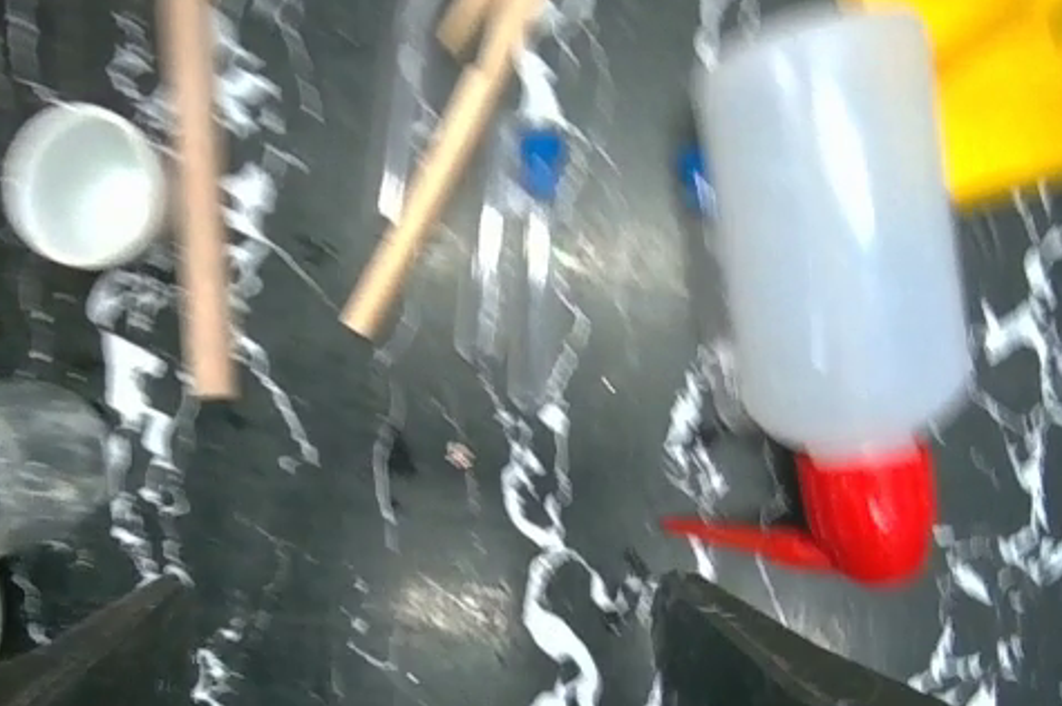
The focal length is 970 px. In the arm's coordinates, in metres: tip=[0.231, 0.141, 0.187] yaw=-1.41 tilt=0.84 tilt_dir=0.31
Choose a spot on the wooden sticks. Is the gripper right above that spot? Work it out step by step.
Wooden sticks: at (461, 123)
Where the gripper would land: (492, 501)
Error right in the picture ≈ -0.006 m
Error up in the picture ≈ 0.114 m
Picture right, in the arm's axes = (cos(yaw), sin(yaw)) = (cos(-1.41), sin(-1.41)) = (0.160, -0.987)
Picture up, in the arm's axes = (-sin(yaw), cos(yaw)) = (0.987, 0.160)
Move = error right × picture right + error up × picture up = -0.006 × (0.160, -0.987) + 0.114 × (0.987, 0.160) = (0.112, 0.024) m
Target = tip + move = (0.231, 0.141) + (0.112, 0.024) = (0.343, 0.165) m
Length of the move = √(0.112² + 0.024²) = 0.115 m
Lined up (within 0.02 m)? 0.115 ≥ 0.02, so no
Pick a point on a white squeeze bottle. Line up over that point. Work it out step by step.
White squeeze bottle: at (830, 258)
Where the gripper would land: (492, 501)
Error right in the picture ≈ 0.092 m
Error up in the picture ≈ 0.065 m
Picture right, in the arm's axes = (cos(yaw), sin(yaw)) = (cos(-1.41), sin(-1.41)) = (0.160, -0.987)
Picture up, in the arm's axes = (-sin(yaw), cos(yaw)) = (0.987, 0.160)
Move = error right × picture right + error up × picture up = 0.092 × (0.160, -0.987) + 0.065 × (0.987, 0.160) = (0.079, -0.080) m
Target = tip + move = (0.231, 0.141) + (0.079, -0.080) = (0.310, 0.061) m
Length of the move = √(0.079² + (-0.080)²) = 0.112 m
Lined up already (within 0.02 m)? 0.112 ≥ 0.02, so no
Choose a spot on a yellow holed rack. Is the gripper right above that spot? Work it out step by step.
Yellow holed rack: at (1031, 34)
Where the gripper would land: (492, 501)
Error right in the picture ≈ 0.153 m
Error up in the picture ≈ 0.131 m
Picture right, in the arm's axes = (cos(yaw), sin(yaw)) = (cos(-1.41), sin(-1.41)) = (0.160, -0.987)
Picture up, in the arm's axes = (-sin(yaw), cos(yaw)) = (0.987, 0.160)
Move = error right × picture right + error up × picture up = 0.153 × (0.160, -0.987) + 0.131 × (0.987, 0.160) = (0.154, -0.130) m
Target = tip + move = (0.231, 0.141) + (0.154, -0.130) = (0.385, 0.011) m
Length of the move = √(0.154² + (-0.130)²) = 0.202 m
Lined up (within 0.02 m)? 0.202 ≥ 0.02, so no
